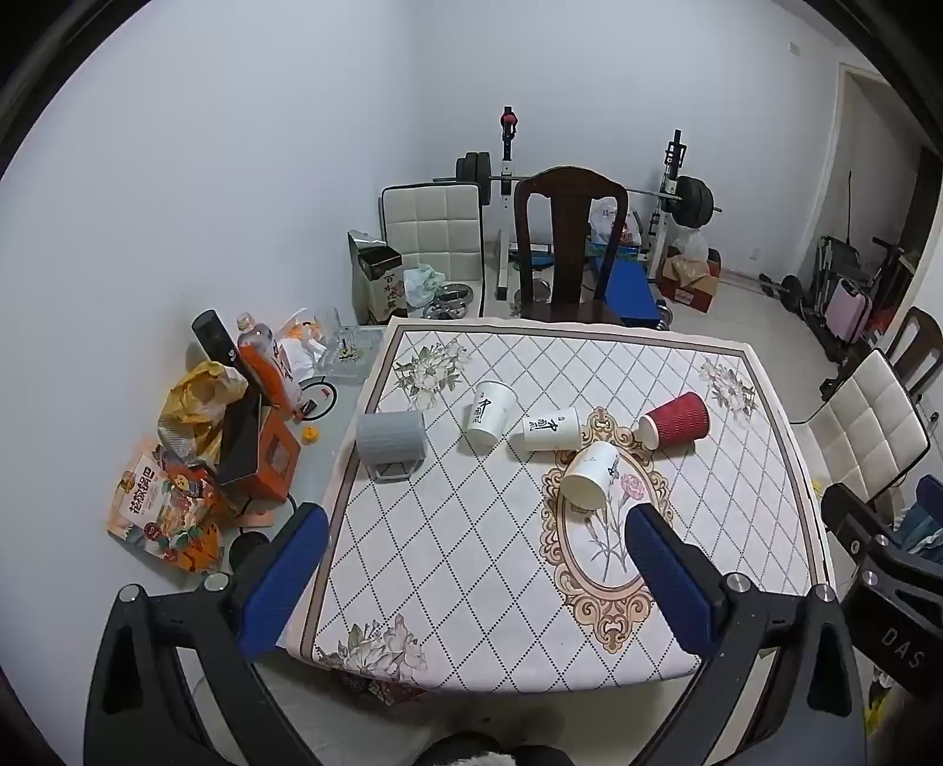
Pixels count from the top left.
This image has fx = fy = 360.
**Question:** Compared to 200 mm, is the grey mug at (389, 437) wider? True or false?
**Answer:** False

**Question:** Which is farther away in this picture, the dark wooden chair at (566, 241) or the grey mug at (389, 437)?
**Answer:** The dark wooden chair.

**Question:** Roughly how far is the patterned tablecloth at (471, 559) from the red ribbed cup at (677, 420) in the actual scene?
**Answer:** Best guess: 387 mm.

